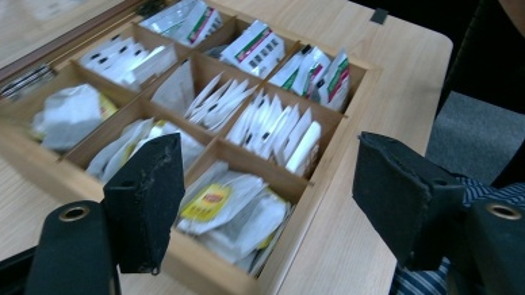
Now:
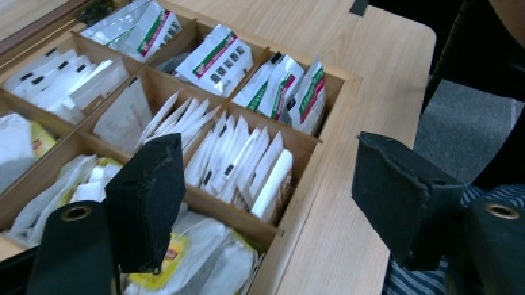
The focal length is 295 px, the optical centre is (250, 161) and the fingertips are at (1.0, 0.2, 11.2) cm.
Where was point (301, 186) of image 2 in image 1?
[328, 149]
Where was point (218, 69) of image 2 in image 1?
[256, 57]
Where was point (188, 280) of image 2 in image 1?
[232, 217]
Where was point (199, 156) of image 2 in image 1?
[241, 122]
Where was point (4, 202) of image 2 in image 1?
[82, 148]
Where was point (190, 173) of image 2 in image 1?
[233, 135]
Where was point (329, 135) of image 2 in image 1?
[353, 113]
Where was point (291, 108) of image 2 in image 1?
[321, 87]
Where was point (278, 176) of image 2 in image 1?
[308, 142]
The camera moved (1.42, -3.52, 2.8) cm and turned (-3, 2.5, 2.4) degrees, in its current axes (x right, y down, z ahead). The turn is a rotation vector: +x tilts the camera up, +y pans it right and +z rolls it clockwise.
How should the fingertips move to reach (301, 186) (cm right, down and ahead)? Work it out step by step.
In image 1: (328, 149)
Lens distortion: small
With the camera's turn undone = (328, 149) rotated by (3, -2.5, -2.4) degrees = (314, 131)
Shift in y = 131 − 186 = -55 px
Pixels from centre = 131 − 161 = -30 px
Depth = (focal length × move down − pixels from centre × move ahead) ÷ shift = (295 × (-3.52) − (-30) × 2.8) ÷ (-55) = (-1038.4 − (-84)) ÷ (-55) = -954.4 ÷ (-55) = 17.4 cm
Right of the camera = (x − centre x) × depth ÷ focal length = (301 − 250) × 17.4 ÷ 295 = 3.0 cm
Down from the camera = (y − centre y) × depth ÷ focal length = (186 − 161) × 17.4 ÷ 295 = 1.5 cm
From the fingertips = (right, down, depth) − fingertips = (3.0, 1.5, 17.4) − (1.0, 0.2, 11.2) = (2.0, 1.3, 6.2) cm
Between the fingers? no
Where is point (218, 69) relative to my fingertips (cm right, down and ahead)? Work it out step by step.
In image 1: (256, 57)
Lens distortion: small
With the camera's turn undone = (256, 57) rotated by (3, -2.5, -2.4) degrees = (238, 39)
Shift in y = 39 − 69 = -30 px
Pixels from centre = 39 − 161 = -122 px
Depth = (focal length × move down − pixels from centre × move ahead) ÷ shift = (295 × (-3.52) − (-122) × 2.8) ÷ (-30) = (-1038.4 − (-341.6)) ÷ (-30) = -696.8 ÷ (-30) = 23.2 cm
Right of the camera = (x − centre x) × depth ÷ focal length = (218 − 250) × 23.2 ÷ 295 = -2.5 cm
Down from the camera = (y − centre y) × depth ÷ focal length = (69 − 161) × 23.2 ÷ 295 = -7.2 cm
From the fingertips = (right, down, depth) − fingertips = (-2.5, -7.2, 23.2) − (1.0, 0.2, 11.2) = (-3.5, -7.4, 12.0) cm
Between the fingers? no
